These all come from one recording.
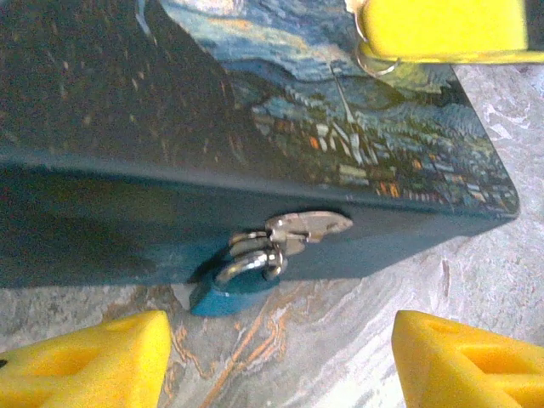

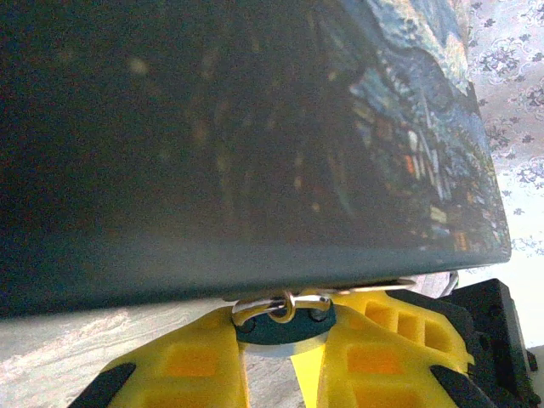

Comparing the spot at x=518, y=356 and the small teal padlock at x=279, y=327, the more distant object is the spot at x=518, y=356.
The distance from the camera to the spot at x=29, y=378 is 11.1 cm.
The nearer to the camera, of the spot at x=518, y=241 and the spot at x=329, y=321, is the spot at x=329, y=321.
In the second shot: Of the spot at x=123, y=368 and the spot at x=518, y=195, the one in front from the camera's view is the spot at x=123, y=368.
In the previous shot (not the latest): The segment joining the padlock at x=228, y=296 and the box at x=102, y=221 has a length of 5.0 cm.
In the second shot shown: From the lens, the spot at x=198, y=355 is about 6.9 cm away.
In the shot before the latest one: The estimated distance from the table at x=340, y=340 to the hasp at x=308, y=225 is 8.6 cm.
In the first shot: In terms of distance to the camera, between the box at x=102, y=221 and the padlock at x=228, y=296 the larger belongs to the padlock.
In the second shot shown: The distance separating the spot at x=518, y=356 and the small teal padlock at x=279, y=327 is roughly 11.3 cm.
